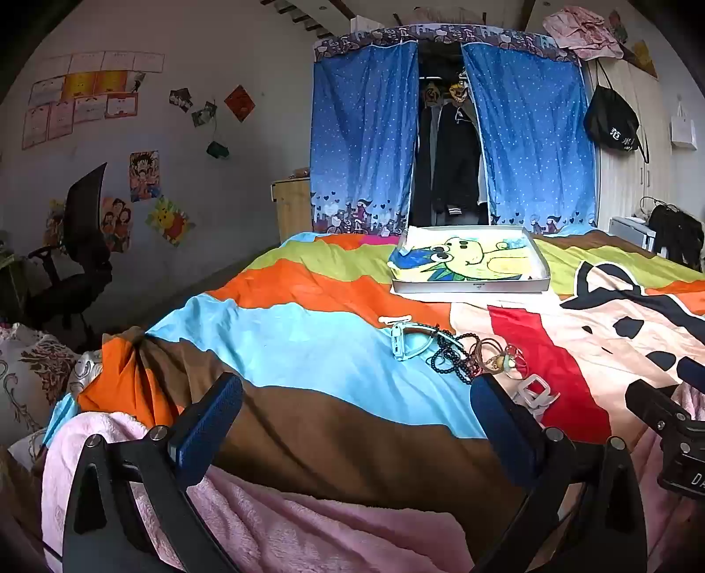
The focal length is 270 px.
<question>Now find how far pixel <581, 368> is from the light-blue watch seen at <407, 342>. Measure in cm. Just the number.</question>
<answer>29.3</answer>
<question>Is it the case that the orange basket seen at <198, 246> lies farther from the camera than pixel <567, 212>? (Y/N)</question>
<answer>no orange basket in this image</answer>
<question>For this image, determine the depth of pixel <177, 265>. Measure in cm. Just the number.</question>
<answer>178.7</answer>
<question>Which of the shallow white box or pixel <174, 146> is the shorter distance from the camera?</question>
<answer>shallow white box</answer>
